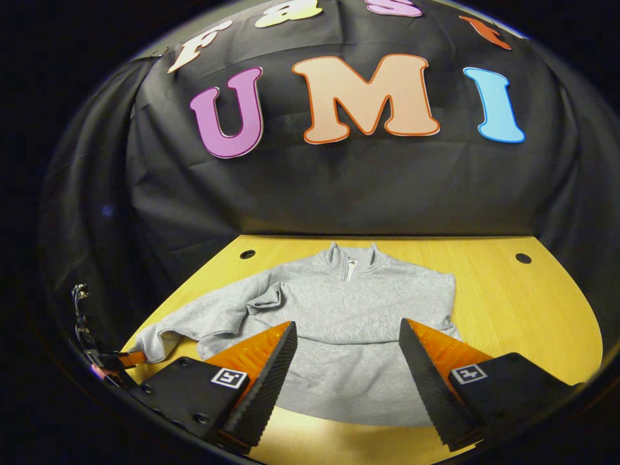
**Tell me the distance from the camera to the grey zip-neck sweatshirt at (352, 310).**
~0.342 m

**Tell me the distance from the camera to point (334, 101).**
~0.427 m

**Tell me the distance from the camera to point (315, 206).**
~0.606 m

**Tell me the distance from the camera to point (222, 296).**
~0.456 m

**Tell me the distance from the camera to point (333, 119).**
~0.456 m

**Tell me the distance from the camera to point (483, 203).**
~0.427 m

**does point (252, 211) exceed 0.3 m in distance from the camera
(Y/N)**
Y

**Let me know whether point (259, 259) is farther from the camera than 0.9 m. (Y/N)**
N

